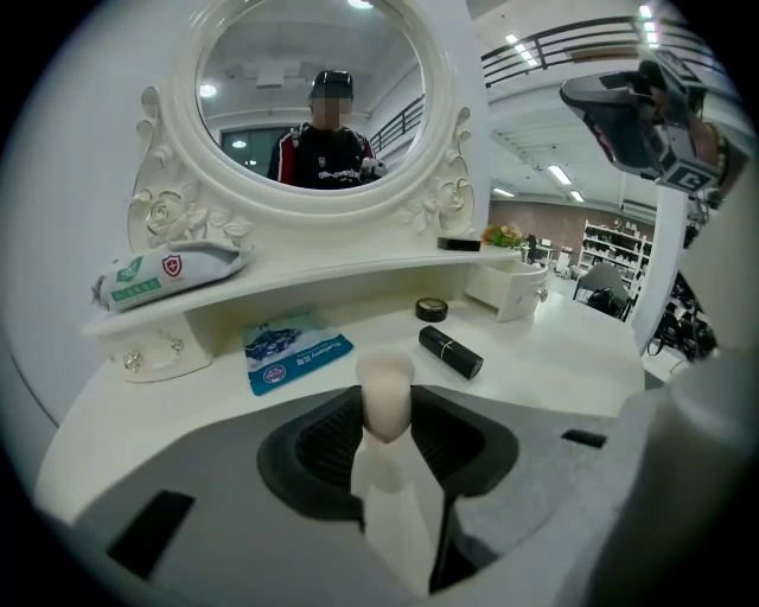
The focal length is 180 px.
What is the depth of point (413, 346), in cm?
20.5
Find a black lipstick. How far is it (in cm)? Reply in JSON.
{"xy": [451, 352], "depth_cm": 16.9}
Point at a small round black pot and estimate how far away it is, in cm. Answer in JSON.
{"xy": [433, 310], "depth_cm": 25.6}
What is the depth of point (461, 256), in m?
0.251
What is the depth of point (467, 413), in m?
0.062
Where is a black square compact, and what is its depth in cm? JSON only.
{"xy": [459, 243], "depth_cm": 27.8}
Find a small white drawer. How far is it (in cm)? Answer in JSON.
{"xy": [510, 288], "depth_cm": 22.1}
